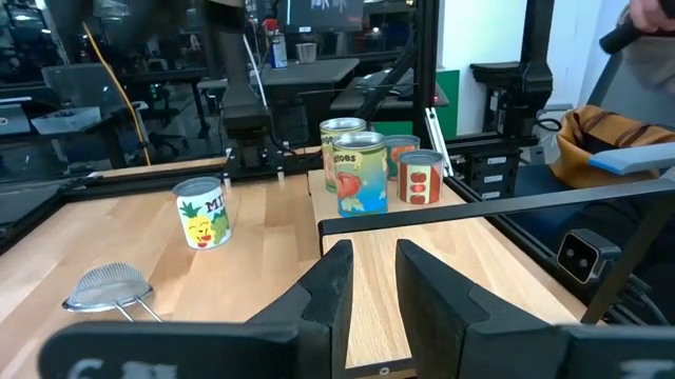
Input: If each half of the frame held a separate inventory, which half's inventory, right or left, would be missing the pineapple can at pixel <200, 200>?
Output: Right.
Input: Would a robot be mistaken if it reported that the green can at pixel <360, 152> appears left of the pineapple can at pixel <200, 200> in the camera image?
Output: Yes.
